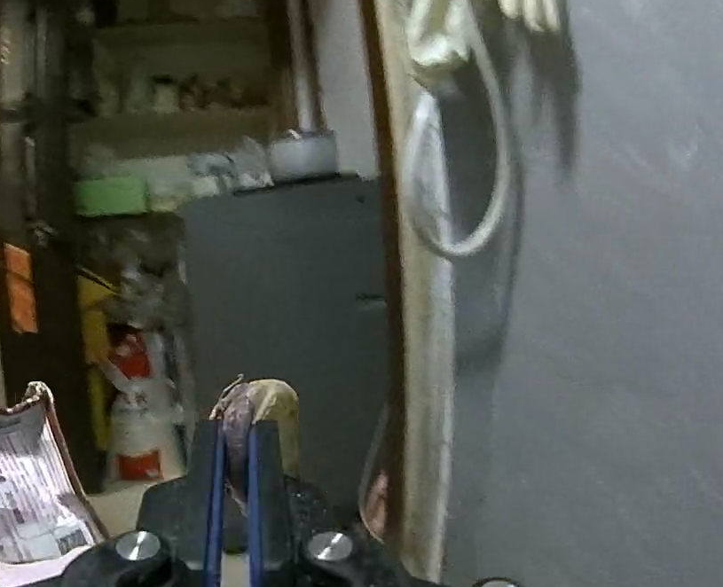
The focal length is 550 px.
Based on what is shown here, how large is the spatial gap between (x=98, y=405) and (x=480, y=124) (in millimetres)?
1393

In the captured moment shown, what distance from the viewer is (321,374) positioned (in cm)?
121.1

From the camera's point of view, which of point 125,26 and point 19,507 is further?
point 125,26

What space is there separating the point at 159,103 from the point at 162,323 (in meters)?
0.876

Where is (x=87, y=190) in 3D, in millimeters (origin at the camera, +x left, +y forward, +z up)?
(940, 1704, 371)

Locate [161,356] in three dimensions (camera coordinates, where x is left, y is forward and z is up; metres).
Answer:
(0.627, 1.627, -0.198)

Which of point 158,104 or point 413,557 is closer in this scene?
point 413,557

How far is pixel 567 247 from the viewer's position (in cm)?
71.6

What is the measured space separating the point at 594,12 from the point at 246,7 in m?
1.739

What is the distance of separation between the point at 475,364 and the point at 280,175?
720 millimetres

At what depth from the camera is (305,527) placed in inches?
3.31

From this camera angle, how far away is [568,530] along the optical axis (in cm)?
70.9

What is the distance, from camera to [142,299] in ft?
5.350

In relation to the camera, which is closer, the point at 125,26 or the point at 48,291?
the point at 48,291

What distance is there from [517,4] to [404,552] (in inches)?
35.77

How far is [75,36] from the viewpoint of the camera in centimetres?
171.2

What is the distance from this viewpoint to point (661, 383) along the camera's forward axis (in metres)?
0.560

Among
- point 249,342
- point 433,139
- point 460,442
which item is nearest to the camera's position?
point 433,139

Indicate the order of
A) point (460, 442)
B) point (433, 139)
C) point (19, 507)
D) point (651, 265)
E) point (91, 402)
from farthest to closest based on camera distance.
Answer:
point (91, 402), point (460, 442), point (433, 139), point (651, 265), point (19, 507)

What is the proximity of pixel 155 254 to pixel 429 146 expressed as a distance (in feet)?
3.588

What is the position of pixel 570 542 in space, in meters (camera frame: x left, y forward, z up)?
(-0.326, 0.703, -0.352)

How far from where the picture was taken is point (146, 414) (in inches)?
62.20

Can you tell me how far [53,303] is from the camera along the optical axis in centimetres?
139.7
